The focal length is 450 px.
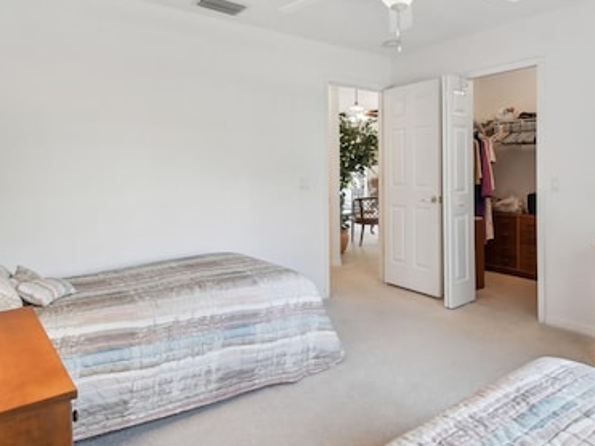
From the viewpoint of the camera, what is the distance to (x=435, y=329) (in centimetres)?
351

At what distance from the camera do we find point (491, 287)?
184 inches

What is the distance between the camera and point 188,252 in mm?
3784

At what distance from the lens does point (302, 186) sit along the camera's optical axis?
431cm

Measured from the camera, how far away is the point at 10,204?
123 inches

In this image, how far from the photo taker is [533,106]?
5304mm

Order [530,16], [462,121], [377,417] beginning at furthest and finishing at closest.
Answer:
[462,121], [530,16], [377,417]

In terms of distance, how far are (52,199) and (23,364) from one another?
84.4 inches

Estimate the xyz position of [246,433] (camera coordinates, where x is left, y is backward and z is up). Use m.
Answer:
(0.23, -2.34, -1.00)

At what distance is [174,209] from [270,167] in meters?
0.92

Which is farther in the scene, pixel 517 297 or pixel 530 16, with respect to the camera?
pixel 517 297

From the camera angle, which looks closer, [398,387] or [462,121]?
[398,387]

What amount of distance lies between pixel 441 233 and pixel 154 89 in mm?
2735

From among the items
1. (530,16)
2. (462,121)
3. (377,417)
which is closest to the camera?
(377,417)

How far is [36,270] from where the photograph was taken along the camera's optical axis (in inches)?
127

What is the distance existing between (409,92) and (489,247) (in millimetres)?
2304

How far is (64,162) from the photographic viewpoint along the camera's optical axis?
3272 millimetres

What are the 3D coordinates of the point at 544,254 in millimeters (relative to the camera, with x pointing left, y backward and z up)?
(-2034, -3520, -255)

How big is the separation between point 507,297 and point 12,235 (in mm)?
4078

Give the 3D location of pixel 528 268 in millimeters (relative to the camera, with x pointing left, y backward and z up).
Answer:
(-2654, -4944, -518)

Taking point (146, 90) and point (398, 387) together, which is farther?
point (146, 90)

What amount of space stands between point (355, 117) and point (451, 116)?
3.77m

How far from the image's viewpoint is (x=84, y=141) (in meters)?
3.32
